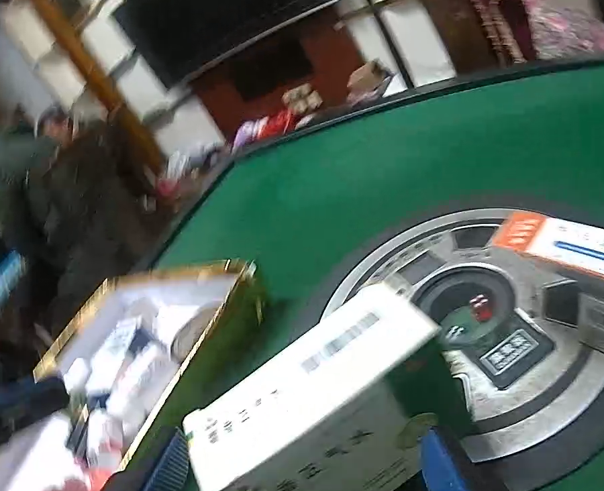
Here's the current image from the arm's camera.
1. In this picture, how far from the camera is the surface at column 303, row 45? No need to be exact. Write numbers in words.
two hundred eight centimetres
2. does the surface at column 246, row 319 sit closer to the lens than the surface at column 267, row 49 does
yes
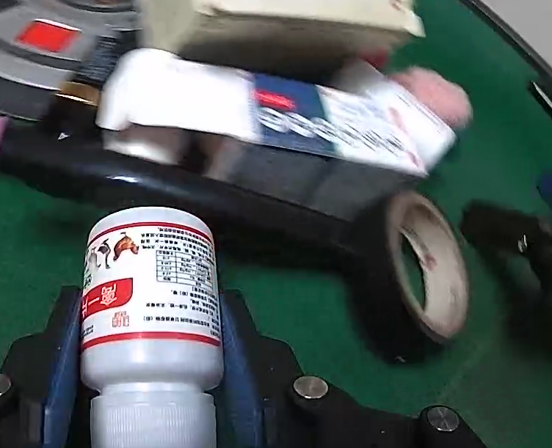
3. In this picture, how far from the camera is the surface at column 477, row 176? No need to be exact. Write numbers in words.
twenty-five centimetres
4. does the surface at column 236, row 384 sit closer to the lens than the surface at column 387, row 329 does
yes
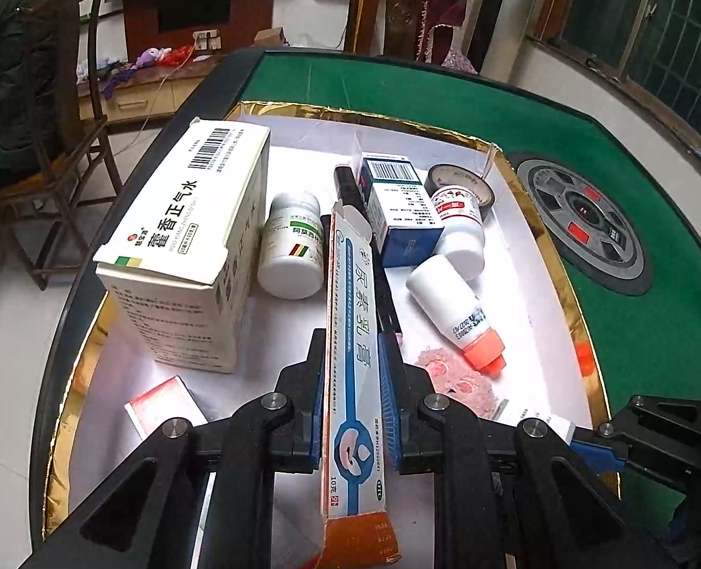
5. In this picture, how far from the camera is the surface at column 319, row 39? No need to be exact. Write numbers in words.
one hundred sixty-one centimetres
6. does the surface at column 169, row 178 sit closer to the lens than the surface at column 449, row 135 does
yes
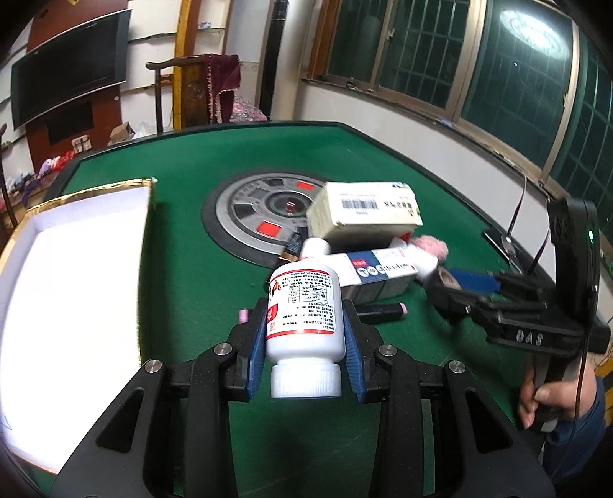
7. In this picture, how far from the camera is the surface at column 273, row 62? No need to be exact. Write numbers in words.
one hundred thirty-eight centimetres
8. does the surface at column 140, row 167 sit closer to the lens than the surface at column 154, row 112 does
yes
